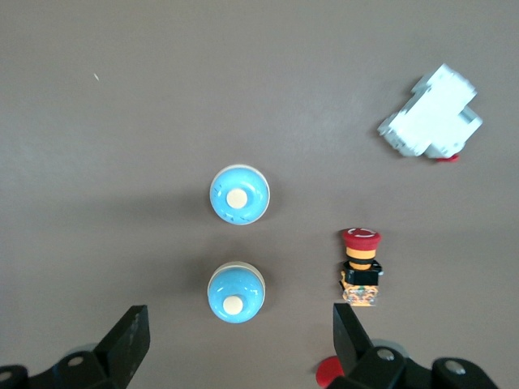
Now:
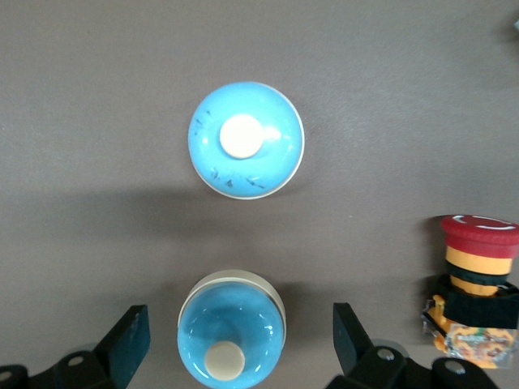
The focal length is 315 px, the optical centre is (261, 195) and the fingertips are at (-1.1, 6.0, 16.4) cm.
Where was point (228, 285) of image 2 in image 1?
[234, 269]
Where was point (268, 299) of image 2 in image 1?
[255, 276]
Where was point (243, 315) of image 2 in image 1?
[242, 284]
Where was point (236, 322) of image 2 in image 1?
[238, 287]
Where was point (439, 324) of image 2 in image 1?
[343, 286]
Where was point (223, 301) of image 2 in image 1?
[232, 277]
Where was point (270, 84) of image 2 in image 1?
[251, 164]
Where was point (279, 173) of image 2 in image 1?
[256, 212]
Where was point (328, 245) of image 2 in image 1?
[285, 246]
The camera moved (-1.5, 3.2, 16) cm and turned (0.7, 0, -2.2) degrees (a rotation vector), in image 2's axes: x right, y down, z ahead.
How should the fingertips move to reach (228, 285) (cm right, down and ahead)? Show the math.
Match in image 1: (234, 269)
Lens distortion: small
Without the rotation = (234, 269) rotated by (-0.7, 0, 2.2) degrees = (231, 272)
Parallax in y = 272 - 285 = -13 px
Pixels from centre = 272 - 195 = 77 px
Depth = (focal length * move down - pixels from centre * move ahead) / parallax = (315 * 3.2 - 77 * 16) / (-13) = (1008 - 1232) / (-13) = -224 / (-13) = 17.2 cm
Right of the camera = (x - centre x) * depth / focal length = (228 - 261) * 17.2 / 315 = -1.8 cm
Down from the camera = (y - centre y) * depth / focal length = (285 - 195) * 17.2 / 315 = 4.9 cm
Offset = (right, down, depth) - fingertips = (-1.8, 4.9, 17.2) - (-1.1, 6.0, 16.4) = (-0.7, -1.1, 0.8) cm
Would the fingertips close on that exact spot? maybe
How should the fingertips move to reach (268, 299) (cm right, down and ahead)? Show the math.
Match in image 1: (255, 276)
Lens distortion: small, but there's too little parallax to triangulate reliably
Depth by eye ≈ 16.9 cm
Right of the camera = (x - centre x) * depth / focal length = (268 - 261) * 16.9 / 315 = 0.4 cm
Down from the camera = (y - centre y) * depth / focal length = (299 - 195) * 16.9 / 315 = 5.6 cm
Offset = (right, down, depth) - fingertips = (0.4, 5.6, 16.9) - (-1.1, 6.0, 16.4) = (1.5, -0.4, 0.5) cm
Would the fingertips close on that exact spot? maybe
